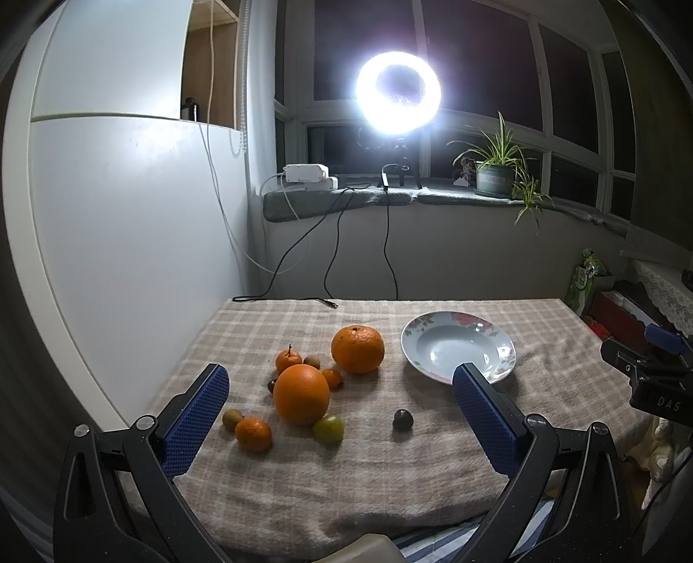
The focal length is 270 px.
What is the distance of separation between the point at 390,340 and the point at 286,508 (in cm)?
30.3

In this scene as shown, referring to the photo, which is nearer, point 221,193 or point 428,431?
point 428,431

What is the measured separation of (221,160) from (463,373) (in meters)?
0.64

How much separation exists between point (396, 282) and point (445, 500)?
671 millimetres

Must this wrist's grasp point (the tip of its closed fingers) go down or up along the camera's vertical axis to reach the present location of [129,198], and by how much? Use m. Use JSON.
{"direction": "up", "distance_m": 0.160}

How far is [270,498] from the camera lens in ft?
0.62

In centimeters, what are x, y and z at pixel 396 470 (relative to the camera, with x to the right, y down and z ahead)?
(5.6, 18.5, 22.0)

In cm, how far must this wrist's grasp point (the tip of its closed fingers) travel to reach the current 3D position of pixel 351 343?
21.5

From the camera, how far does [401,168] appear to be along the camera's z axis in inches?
30.47

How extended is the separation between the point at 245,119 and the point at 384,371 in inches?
28.69

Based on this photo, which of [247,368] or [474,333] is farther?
[474,333]

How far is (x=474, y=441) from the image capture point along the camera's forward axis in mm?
239

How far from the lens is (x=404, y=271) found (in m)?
0.80

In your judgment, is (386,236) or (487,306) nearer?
(487,306)

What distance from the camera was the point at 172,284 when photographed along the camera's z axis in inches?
15.28

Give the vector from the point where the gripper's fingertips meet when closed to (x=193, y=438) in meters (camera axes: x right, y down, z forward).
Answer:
(-0.051, 0.017, -0.060)

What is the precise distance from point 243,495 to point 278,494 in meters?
0.04

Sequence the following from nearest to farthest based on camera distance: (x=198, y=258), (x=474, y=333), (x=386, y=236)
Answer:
(x=474, y=333), (x=198, y=258), (x=386, y=236)

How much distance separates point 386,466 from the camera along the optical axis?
0.740 ft

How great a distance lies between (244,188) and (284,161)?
2.416 ft

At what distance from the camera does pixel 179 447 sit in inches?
2.42

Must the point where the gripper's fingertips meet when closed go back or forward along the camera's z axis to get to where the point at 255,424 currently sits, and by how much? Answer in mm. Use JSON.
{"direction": "forward", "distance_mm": 112}

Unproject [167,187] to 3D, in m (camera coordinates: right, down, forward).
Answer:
(-0.291, -0.167, 0.353)

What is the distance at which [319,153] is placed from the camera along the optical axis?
1.38 meters

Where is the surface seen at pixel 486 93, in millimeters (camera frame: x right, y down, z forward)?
(874, -1179, 1114)

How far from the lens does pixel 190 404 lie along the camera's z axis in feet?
0.24

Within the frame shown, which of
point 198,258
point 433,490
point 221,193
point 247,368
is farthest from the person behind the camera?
point 221,193
